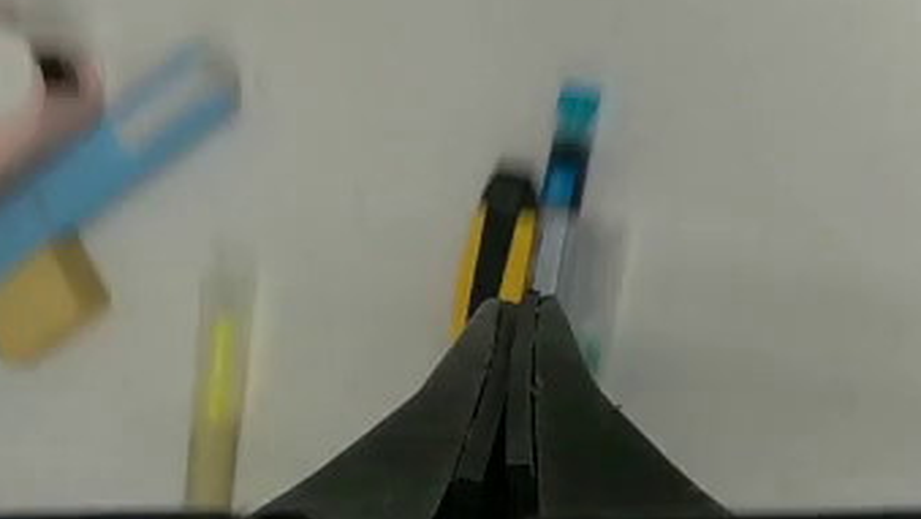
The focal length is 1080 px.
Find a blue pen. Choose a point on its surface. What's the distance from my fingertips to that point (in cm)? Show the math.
Where the fingertips would meet: pixel (524, 320), depth ≈ 14.9 cm
Blue pen: pixel (186, 99), depth ≈ 26.9 cm
Ahead = object depth − fingertip depth = 26.9 − 14.9 = 12.0 cm
Right of the fingertips ≈ -8.9 cm
Down from the fingertips ≈ -4.0 cm
Distance = √(ahead² + right² + down²) = √(12.0² + (-8.9)² + (-4.0)²) = 15.5 cm
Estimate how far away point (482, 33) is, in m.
0.257
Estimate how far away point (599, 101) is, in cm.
24.7
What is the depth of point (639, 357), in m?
0.248
